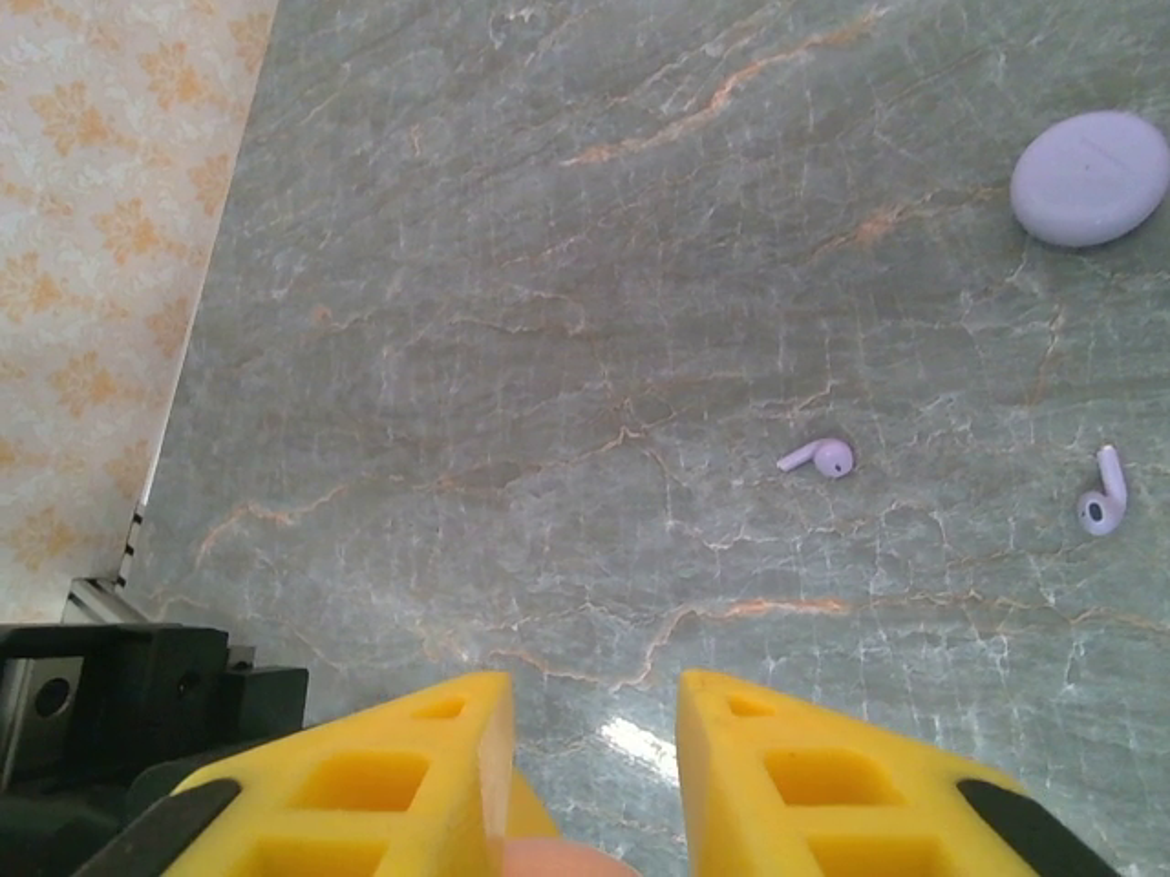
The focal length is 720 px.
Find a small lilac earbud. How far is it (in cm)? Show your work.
Position in the image: (830, 455)
Edges: (783, 458), (852, 458)
Span in the image = 852 − 783 = 69 px
Real span ≈ 3.0 cm
Distance from the camera = focal length × real span ÷ span in the image = 720 × 3.0 ÷ 69 = 31.3 cm
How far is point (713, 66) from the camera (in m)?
0.37
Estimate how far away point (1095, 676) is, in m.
0.25
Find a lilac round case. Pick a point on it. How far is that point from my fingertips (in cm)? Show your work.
Where the fingertips would meet: at (595, 701), depth ≈ 9.3 cm
Lilac round case: at (1090, 178), depth ≈ 25.9 cm
Forward = object depth − fingertip depth = 25.9 − 9.3 = 16.6 cm
Right of the fingertips ≈ 18.2 cm
Down from the fingertips ≈ -12.8 cm
Distance = √(forward² + right² + down²) = √(16.6² + 18.2² + (-12.8)²) = 27.8 cm
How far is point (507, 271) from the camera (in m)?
0.43
